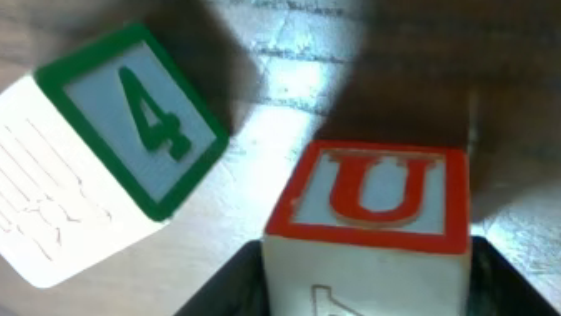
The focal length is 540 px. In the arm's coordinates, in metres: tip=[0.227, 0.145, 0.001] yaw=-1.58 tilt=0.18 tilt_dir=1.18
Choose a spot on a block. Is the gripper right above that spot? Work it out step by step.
Block: pixel (69, 167)
Where the gripper would land: (356, 285)
Offset right in the image: about -0.041 m
Offset up in the image: about 0.027 m
Image right, in the arm's axes = (cos(yaw), sin(yaw)) = (cos(-1.58), sin(-1.58)) = (-0.009, -1.000)
Image up, in the arm's axes = (-sin(yaw), cos(yaw)) = (1.000, -0.009)
Move = offset right * image right + offset up * image up = -0.041 * (-0.009, -1.000) + 0.027 * (1.000, -0.009) = (0.027, 0.041) m
New position = tip + move = (0.227, 0.145) + (0.027, 0.041) = (0.254, 0.186) m
Distance to move = sqrt(0.027^2 + 0.041^2) = 0.049 m
Lined up (within 0.02 m)? 0.049 >= 0.02, so no
